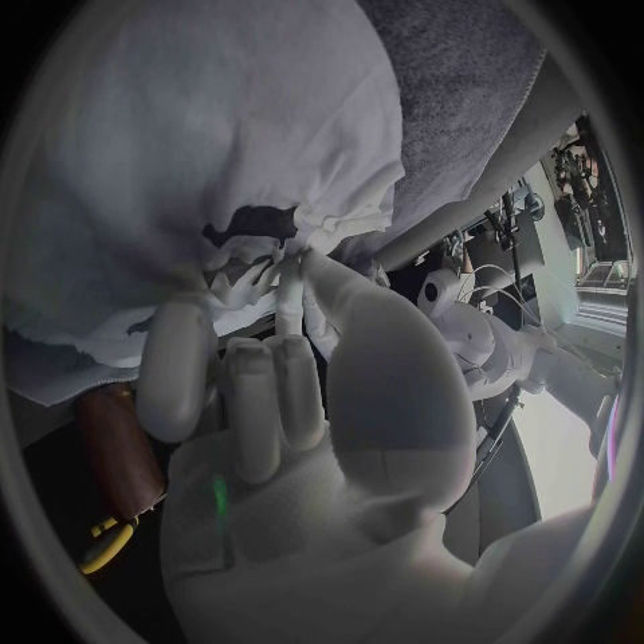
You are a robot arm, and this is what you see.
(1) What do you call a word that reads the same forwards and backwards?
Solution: A word that reads the same forwards and backwards is called a palindrome.
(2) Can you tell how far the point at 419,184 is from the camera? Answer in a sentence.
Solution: It's 98 millimeters away.
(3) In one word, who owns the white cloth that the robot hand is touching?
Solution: Unknown
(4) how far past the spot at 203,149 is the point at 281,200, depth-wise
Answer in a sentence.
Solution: It's 33 millimeters farther away.
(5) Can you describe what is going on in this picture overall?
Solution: A pale robotic hand is reaching up and touching a crumpled white cloth, seen through a round, dark-edged camera view. A grey fabric surface is behind the cloth, and a white robot arm is on the right. Some equipment and a bright area are visible in the background.
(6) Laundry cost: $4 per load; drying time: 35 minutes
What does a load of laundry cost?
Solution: $4 per load
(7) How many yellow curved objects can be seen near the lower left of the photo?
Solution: There is one yellow curved object near the lower left.
